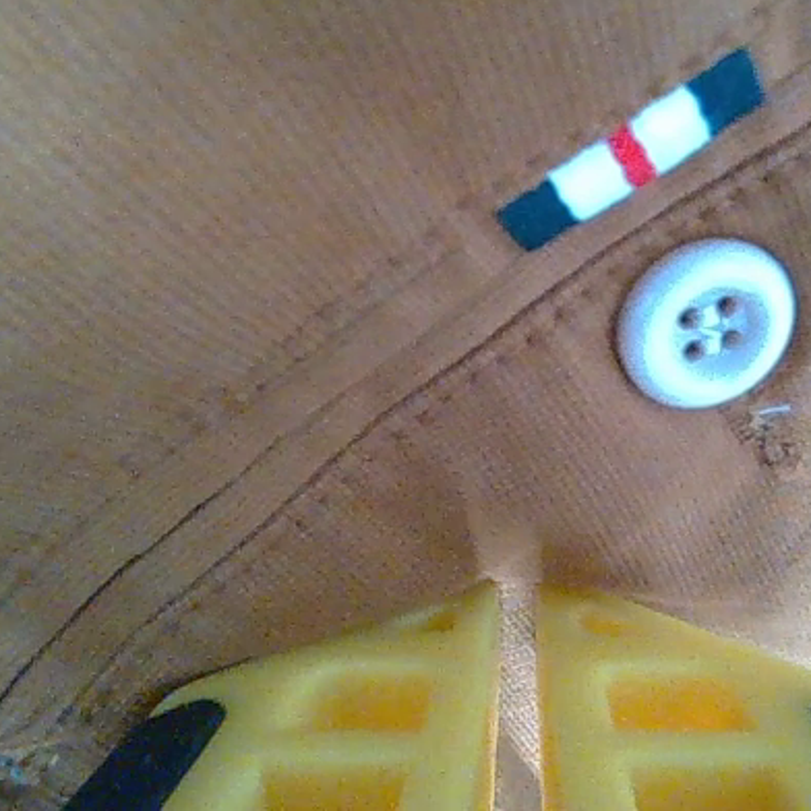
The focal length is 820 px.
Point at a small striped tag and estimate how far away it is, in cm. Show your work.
Position in the image: (598, 189)
Endpoints: (512, 236), (757, 73)
Span in the image = √((757 - 512)² + (236 - 73)²) = 294 px
True span ≈ 2.6 cm
Depth = focal length · true span / span in the image = 820 · 2.6 / 294 = 7.3 cm
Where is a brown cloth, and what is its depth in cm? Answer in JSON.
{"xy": [226, 385], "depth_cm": 7.0}
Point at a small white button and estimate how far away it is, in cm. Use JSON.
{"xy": [708, 315], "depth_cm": 7.9}
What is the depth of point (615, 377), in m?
0.08
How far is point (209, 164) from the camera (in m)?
0.06
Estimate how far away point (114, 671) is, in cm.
7.6
